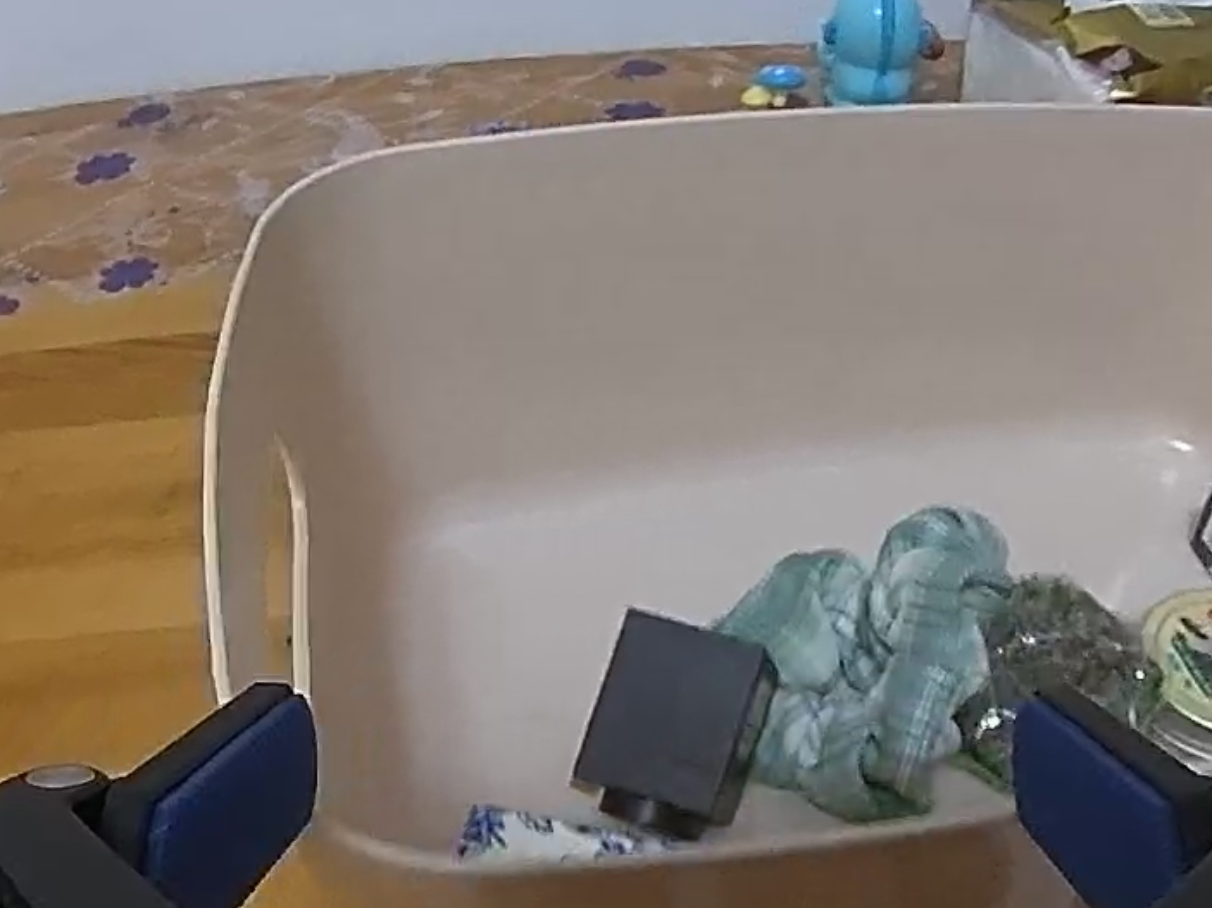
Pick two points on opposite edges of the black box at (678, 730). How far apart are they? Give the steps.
True size ≈ 3.6 cm
Endpoints: (595, 703), (752, 755)
Apparent size = sqrt((752 - 595)^2 + (755 - 703)^2) = 165 px
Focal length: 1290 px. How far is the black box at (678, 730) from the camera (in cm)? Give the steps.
Depth = focal length * true size / apparent size = 1290 * 3.6 / 165 = 28.1 cm
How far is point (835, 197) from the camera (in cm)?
33.6
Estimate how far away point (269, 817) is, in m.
0.12
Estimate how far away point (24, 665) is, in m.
0.32
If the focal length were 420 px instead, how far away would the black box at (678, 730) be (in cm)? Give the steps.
Depth = focal length * true size / apparent size = 420 * 3.6 / 165 = 9.2 cm
